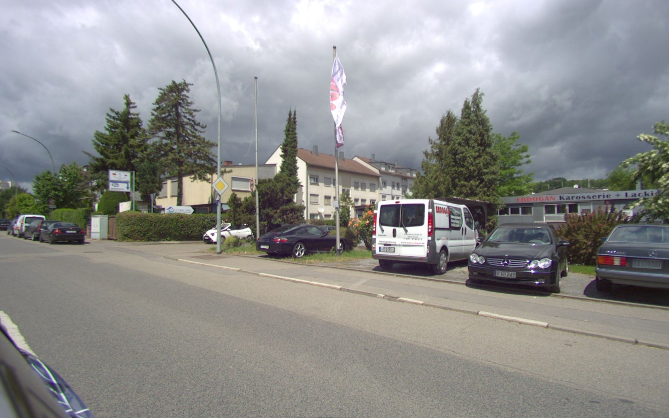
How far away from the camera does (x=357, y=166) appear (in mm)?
60950

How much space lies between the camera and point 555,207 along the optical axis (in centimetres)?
2951

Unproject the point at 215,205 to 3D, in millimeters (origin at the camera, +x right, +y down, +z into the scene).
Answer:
(-11081, -198, 33871)

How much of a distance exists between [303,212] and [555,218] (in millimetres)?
23635

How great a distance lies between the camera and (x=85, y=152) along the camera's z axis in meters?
32.4

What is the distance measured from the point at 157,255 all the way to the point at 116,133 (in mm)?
18758

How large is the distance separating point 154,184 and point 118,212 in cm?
432

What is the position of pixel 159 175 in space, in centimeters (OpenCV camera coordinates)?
(-1215, -228, 2487)

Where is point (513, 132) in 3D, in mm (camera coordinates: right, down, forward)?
(20508, -8146, 38824)

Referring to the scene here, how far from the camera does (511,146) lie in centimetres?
4079

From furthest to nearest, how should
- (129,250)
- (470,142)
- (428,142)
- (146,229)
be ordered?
1. (428,142)
2. (470,142)
3. (146,229)
4. (129,250)

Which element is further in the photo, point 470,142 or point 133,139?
point 133,139

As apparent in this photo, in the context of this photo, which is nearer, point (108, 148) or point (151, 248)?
point (151, 248)

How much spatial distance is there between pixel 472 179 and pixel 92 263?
83.3 ft

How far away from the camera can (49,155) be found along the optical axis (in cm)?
3655

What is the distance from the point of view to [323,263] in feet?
38.6

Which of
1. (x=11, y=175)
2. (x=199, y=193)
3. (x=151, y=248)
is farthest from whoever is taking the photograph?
(x=11, y=175)

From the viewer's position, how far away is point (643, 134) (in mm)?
10223

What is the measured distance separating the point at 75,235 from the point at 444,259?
21959 mm

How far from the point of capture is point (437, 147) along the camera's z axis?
30590 millimetres

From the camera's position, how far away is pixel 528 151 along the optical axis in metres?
41.6

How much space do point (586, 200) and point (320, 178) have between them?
103 ft

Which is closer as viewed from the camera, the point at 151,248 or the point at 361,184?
the point at 151,248
